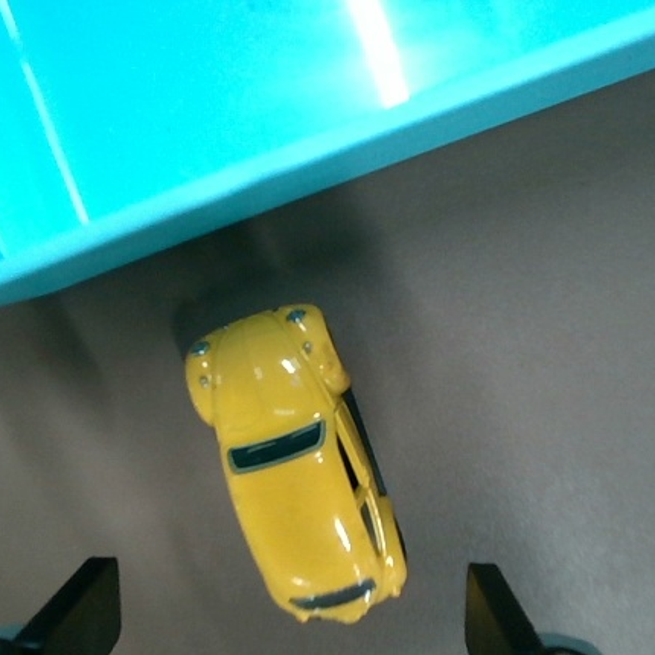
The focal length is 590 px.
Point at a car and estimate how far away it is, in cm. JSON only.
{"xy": [296, 463], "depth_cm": 16.9}
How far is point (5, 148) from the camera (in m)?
0.192
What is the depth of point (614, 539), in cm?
20.6
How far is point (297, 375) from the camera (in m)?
0.169
